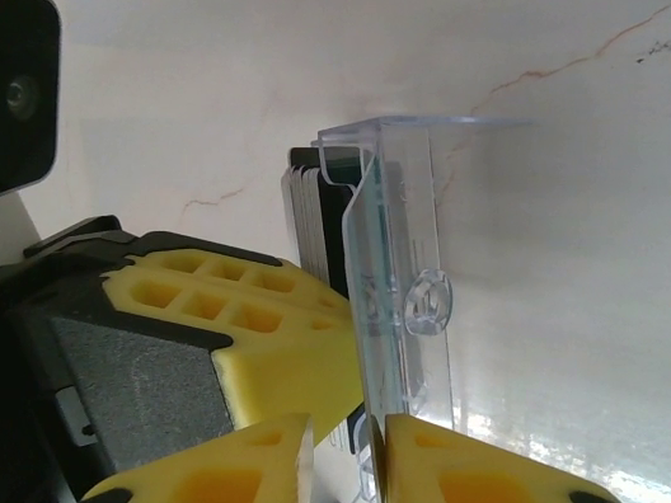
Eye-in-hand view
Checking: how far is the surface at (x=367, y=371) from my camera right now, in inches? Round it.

That's 4 in.

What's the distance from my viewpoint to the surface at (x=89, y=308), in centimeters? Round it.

10 cm or so.

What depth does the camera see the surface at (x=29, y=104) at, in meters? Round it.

Roughly 0.12 m from the viewpoint.

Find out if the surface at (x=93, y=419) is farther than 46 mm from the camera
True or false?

True.

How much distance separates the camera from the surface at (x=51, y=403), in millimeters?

104 mm or so.

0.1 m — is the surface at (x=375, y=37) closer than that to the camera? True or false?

False.

